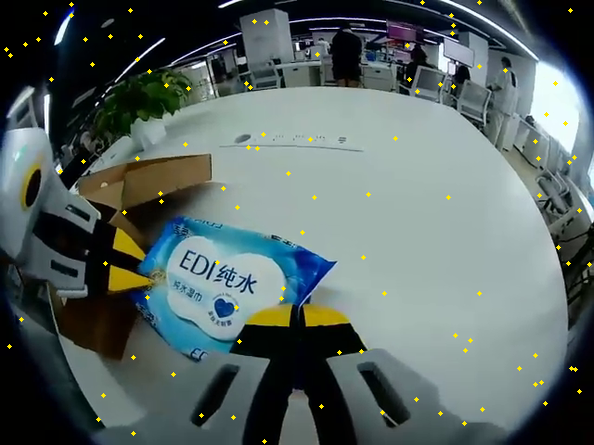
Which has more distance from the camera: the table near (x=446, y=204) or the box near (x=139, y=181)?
the table
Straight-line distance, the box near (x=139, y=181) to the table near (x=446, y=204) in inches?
roughly 14.2 inches
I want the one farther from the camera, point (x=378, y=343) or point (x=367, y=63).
point (x=367, y=63)
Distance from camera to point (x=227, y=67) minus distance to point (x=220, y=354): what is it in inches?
roughly 154.8 inches
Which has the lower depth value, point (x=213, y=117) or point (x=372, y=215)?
point (x=372, y=215)
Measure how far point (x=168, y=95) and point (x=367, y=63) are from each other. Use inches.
roughly 113.2 inches
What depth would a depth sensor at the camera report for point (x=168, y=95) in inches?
roughly 16.9 inches
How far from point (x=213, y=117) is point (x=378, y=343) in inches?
roughly 29.5 inches
